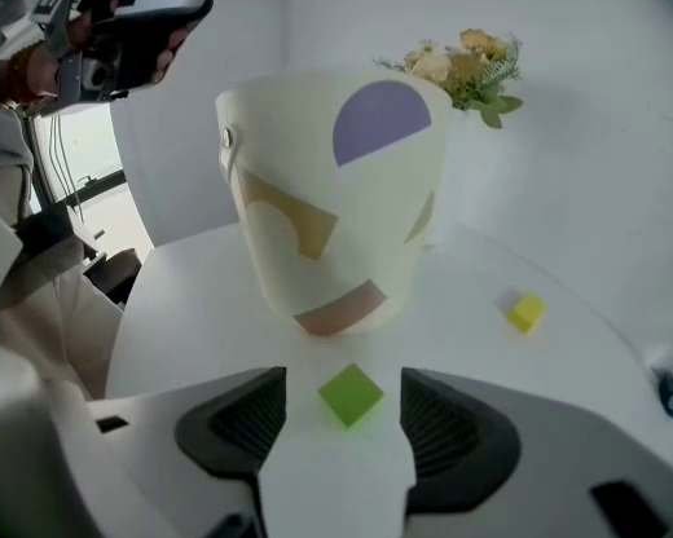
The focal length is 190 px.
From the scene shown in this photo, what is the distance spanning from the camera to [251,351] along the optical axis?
0.523 ft

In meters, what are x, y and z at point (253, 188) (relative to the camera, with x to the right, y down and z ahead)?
(-0.047, -0.045, 0.101)

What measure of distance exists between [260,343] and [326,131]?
0.557 feet

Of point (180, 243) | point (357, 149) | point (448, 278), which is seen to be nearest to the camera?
point (357, 149)

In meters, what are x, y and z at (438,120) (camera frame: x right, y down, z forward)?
(0.054, -0.081, 0.084)

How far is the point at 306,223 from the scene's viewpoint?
104 mm

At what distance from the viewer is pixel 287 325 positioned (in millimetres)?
182

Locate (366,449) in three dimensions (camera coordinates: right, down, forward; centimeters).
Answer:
(1.9, 12.0, 10.0)

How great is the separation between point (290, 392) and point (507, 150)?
0.457m

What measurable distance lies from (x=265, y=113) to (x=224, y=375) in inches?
7.26

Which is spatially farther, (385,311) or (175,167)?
(175,167)

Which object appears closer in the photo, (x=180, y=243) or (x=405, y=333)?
(x=405, y=333)

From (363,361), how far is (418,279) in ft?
0.426

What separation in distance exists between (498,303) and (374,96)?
0.832 ft

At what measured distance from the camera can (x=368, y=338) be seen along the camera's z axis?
170 millimetres

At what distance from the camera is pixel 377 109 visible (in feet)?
0.229

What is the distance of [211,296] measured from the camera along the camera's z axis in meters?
0.211

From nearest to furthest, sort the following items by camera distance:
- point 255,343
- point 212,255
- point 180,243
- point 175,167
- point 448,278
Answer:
point 255,343 → point 448,278 → point 212,255 → point 180,243 → point 175,167

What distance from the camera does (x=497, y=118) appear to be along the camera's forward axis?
0.177 meters

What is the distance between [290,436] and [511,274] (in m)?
0.347

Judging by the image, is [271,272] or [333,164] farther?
[271,272]

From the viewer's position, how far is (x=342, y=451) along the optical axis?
0.099m

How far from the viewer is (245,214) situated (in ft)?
0.393
